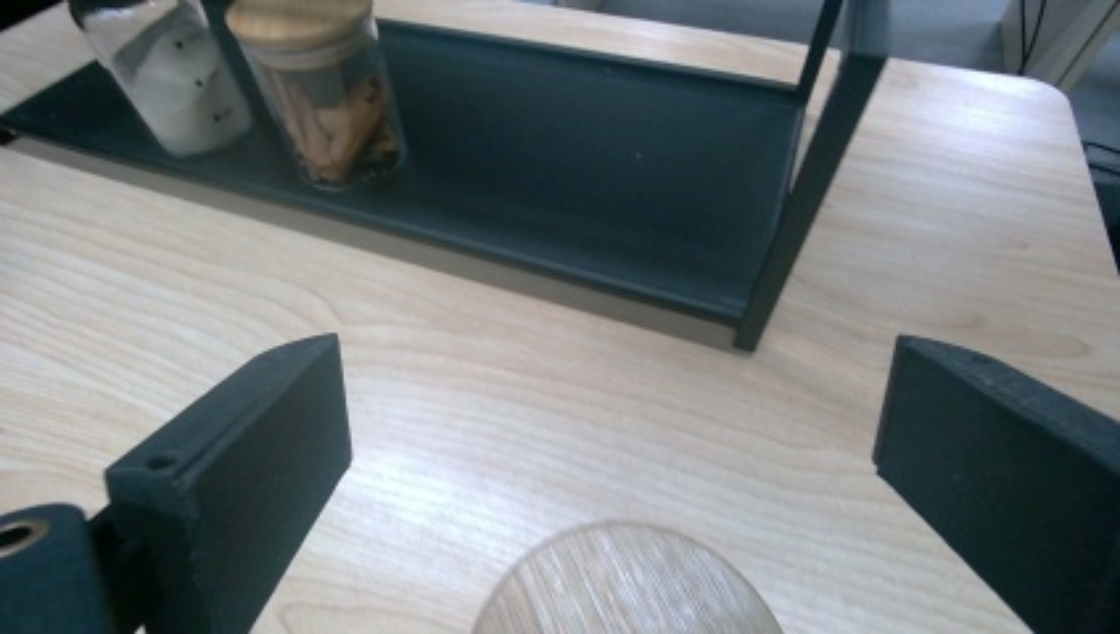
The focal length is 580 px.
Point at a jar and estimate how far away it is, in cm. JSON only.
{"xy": [310, 38], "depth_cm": 25.2}
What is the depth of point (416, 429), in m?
0.23
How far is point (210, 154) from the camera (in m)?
0.34
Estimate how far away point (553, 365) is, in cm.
24.7
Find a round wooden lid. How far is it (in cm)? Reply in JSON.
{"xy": [619, 577], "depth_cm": 11.8}
